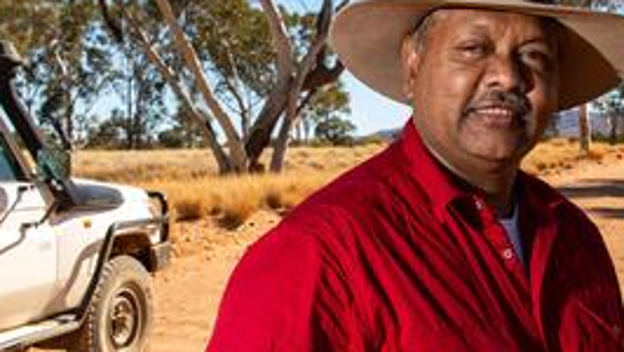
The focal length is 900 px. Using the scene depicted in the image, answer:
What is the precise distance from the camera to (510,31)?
1.93m

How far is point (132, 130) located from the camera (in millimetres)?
53679

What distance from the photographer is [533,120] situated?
74.0 inches

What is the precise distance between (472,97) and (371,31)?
453mm

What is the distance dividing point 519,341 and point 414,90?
0.76 meters

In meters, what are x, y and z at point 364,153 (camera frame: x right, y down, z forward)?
(2.41, -0.99, 40.24)

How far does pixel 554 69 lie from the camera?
2015mm

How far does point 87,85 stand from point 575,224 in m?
50.0

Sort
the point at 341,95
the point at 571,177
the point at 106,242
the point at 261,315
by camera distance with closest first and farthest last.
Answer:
the point at 261,315 → the point at 106,242 → the point at 571,177 → the point at 341,95

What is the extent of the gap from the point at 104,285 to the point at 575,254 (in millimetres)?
4688

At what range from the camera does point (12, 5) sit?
41.4 meters

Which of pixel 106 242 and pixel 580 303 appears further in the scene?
pixel 106 242

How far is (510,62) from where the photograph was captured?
1.91 m

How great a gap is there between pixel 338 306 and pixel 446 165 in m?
0.54

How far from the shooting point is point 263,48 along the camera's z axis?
4041cm

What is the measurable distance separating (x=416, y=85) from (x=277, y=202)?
43.0 ft

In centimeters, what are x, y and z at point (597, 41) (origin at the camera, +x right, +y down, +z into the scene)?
(75, -36, 231)

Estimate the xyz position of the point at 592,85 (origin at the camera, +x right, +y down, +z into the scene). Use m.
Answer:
(0.82, -0.27, 2.56)

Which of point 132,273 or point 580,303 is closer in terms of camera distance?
point 580,303

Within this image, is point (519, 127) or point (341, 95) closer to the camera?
point (519, 127)

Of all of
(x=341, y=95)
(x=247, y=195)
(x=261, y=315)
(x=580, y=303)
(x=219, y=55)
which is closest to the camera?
(x=261, y=315)

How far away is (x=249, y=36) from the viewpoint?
37820 mm

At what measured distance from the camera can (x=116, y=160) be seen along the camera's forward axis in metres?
35.6
